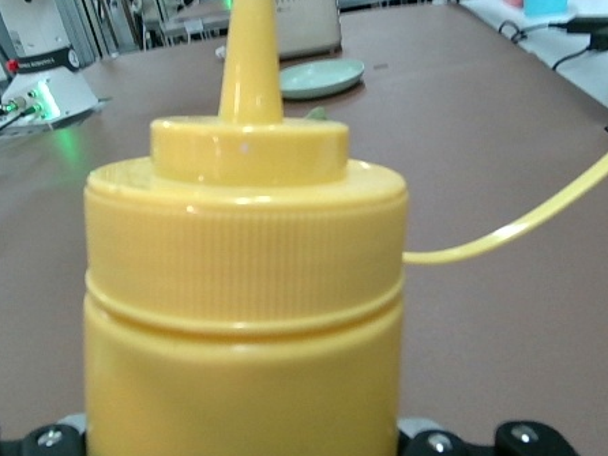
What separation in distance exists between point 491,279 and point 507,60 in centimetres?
68.1

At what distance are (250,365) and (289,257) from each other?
0.053 feet

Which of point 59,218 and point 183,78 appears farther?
point 183,78

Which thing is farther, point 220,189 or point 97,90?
point 97,90

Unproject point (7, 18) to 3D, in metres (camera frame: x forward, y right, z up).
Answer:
(1.028, -0.602, 0.426)

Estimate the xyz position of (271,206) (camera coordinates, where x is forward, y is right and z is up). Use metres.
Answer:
(0.073, -0.004, 0.003)

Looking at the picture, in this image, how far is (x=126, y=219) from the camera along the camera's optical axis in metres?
0.077

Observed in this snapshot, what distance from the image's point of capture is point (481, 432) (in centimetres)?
33.5

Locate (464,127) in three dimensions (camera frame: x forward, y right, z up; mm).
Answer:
(749, 229, 145)

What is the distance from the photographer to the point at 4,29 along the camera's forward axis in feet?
3.543

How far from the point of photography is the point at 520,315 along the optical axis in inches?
16.37

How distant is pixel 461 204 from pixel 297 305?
0.523 meters

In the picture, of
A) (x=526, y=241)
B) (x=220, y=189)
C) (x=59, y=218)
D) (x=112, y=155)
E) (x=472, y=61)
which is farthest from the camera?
(x=472, y=61)

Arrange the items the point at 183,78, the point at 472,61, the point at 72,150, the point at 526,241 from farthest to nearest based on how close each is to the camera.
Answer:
1. the point at 183,78
2. the point at 472,61
3. the point at 72,150
4. the point at 526,241

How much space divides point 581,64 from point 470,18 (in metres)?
0.517

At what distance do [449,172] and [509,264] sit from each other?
0.194m

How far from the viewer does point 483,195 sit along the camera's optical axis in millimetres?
579

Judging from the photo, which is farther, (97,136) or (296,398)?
(97,136)

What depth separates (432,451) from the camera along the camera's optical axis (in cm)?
10.9

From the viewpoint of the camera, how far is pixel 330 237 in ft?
0.250

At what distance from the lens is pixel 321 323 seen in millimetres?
78

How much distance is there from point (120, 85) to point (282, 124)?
1421mm

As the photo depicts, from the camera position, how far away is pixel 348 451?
8.8cm
